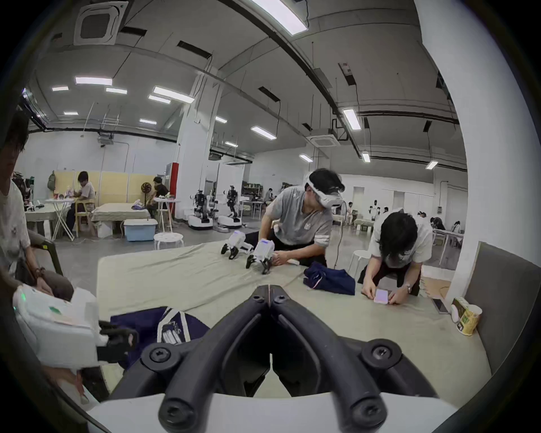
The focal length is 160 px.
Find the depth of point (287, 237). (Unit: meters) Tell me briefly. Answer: 1.24 m.
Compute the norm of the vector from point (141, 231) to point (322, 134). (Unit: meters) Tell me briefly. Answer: About 5.77 m apart.
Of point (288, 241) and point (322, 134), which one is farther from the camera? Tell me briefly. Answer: I'd go with point (322, 134).
